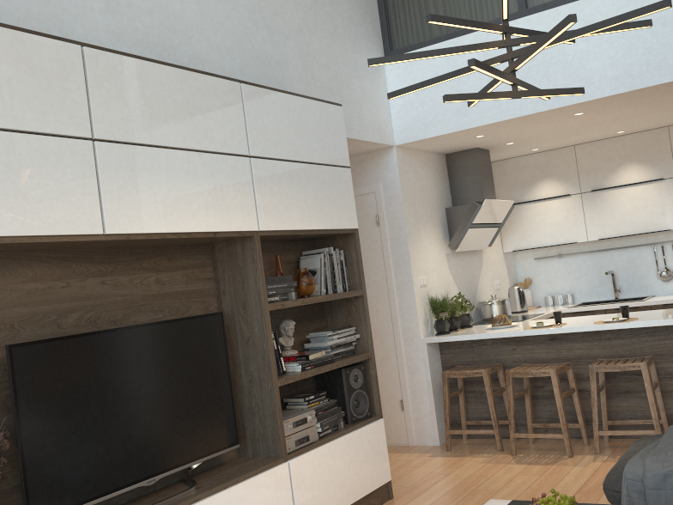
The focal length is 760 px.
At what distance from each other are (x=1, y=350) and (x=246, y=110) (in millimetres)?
1711

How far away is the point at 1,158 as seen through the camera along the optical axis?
2744 mm

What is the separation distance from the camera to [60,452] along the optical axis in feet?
9.89

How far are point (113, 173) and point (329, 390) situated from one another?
2.07 meters

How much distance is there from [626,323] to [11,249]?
3950 mm

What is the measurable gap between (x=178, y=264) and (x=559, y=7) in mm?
3309

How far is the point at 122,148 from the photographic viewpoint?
323 centimetres

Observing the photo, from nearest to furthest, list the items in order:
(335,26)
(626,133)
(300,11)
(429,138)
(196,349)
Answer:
(196,349) → (300,11) → (335,26) → (429,138) → (626,133)

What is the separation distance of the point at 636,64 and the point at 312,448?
3302 mm

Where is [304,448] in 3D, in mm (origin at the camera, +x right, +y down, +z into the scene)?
(-170, 1040, 4037)

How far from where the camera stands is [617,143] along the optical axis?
7154mm

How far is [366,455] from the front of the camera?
4.50 meters

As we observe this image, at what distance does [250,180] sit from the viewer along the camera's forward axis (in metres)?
3.92

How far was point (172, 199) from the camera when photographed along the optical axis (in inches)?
135

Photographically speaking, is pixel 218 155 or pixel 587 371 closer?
pixel 218 155

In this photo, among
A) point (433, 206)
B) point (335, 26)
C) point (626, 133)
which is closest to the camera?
point (335, 26)

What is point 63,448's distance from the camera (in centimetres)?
302

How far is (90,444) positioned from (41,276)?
0.72 metres

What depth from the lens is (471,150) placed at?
6756mm

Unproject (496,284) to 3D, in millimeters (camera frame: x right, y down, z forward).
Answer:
(1586, 319, 7519)

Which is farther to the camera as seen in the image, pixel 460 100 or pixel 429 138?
pixel 429 138

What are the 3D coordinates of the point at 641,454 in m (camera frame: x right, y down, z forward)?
(1.37, 0.91, 3.40)

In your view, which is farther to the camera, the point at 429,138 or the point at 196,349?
the point at 429,138
